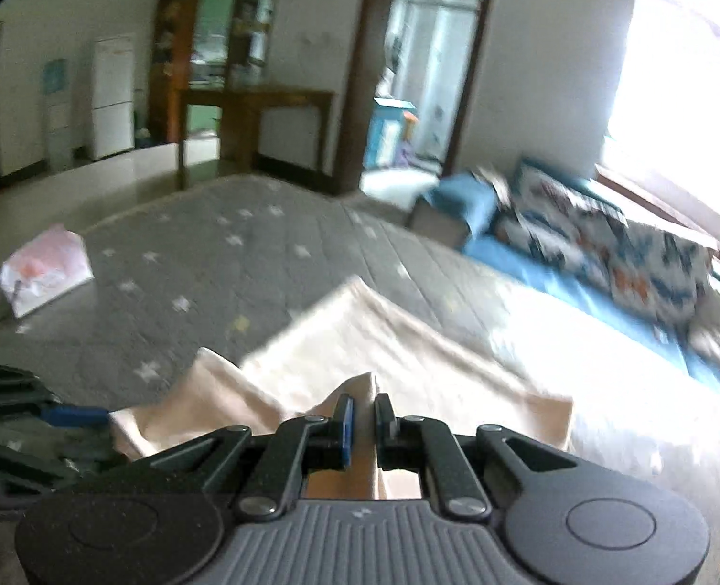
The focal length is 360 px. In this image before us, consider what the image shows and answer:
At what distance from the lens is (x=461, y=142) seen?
185.1 centimetres

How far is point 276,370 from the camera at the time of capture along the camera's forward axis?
0.29 metres

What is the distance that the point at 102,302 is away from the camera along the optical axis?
0.33 m

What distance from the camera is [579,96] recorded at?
139.2 centimetres

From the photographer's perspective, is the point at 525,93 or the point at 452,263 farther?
the point at 525,93

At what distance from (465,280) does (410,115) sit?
3306mm

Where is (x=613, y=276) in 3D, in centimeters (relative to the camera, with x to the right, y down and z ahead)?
(115.2, -9.7, 132.7)

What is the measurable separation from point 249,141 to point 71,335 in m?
2.01

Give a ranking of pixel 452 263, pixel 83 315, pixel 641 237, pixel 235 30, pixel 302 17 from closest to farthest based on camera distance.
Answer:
pixel 83 315, pixel 452 263, pixel 641 237, pixel 302 17, pixel 235 30

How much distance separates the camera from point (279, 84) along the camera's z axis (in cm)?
224.0

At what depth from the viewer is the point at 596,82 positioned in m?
1.30

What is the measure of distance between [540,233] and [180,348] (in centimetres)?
152.1

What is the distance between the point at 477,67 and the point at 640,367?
6.062ft

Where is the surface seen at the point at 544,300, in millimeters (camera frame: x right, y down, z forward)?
(276, 8, 485)

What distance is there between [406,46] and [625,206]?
10.021 ft

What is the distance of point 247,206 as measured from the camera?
580 mm

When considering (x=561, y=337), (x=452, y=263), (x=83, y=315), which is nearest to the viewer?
(x=83, y=315)

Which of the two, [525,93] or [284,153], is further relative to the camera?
[284,153]

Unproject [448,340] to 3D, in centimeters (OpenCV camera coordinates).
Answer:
(9.5, 5.0, 37.2)

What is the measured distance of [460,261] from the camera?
53.0 centimetres

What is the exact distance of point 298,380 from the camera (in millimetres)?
293

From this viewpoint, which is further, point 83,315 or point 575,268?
point 575,268

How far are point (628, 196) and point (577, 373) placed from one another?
1.84 m
